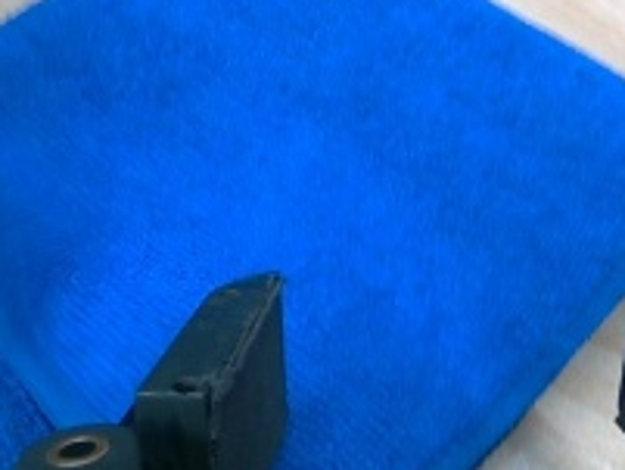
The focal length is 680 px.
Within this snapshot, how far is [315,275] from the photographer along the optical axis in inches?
4.97

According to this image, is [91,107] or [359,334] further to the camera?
[91,107]

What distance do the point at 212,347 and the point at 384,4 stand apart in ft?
0.390

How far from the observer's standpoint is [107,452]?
6.5cm

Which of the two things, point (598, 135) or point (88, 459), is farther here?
point (598, 135)

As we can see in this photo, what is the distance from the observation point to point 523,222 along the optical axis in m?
0.123

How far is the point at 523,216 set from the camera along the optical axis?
124 millimetres

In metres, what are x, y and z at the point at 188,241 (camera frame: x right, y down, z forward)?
(-0.024, 0.001, 0.136)

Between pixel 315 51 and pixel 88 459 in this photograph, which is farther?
pixel 315 51

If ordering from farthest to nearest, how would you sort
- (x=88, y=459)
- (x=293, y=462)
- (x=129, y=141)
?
1. (x=129, y=141)
2. (x=293, y=462)
3. (x=88, y=459)

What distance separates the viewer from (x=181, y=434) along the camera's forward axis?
68 mm

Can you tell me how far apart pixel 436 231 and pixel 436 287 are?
1.3 cm

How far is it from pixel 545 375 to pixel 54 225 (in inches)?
3.89

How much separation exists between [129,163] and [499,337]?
0.088m

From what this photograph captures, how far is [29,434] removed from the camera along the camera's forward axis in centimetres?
10.9

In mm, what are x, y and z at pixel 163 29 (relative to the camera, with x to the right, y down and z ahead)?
(-35, -49, 172)

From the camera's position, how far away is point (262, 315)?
0.086 metres

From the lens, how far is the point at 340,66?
161mm

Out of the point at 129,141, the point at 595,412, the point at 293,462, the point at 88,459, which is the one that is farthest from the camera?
the point at 129,141

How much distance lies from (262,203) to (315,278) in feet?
0.075

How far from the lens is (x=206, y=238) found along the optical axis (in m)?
0.136

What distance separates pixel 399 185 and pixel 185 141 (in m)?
0.049

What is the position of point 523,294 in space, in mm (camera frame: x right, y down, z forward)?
(37, 10, 114)
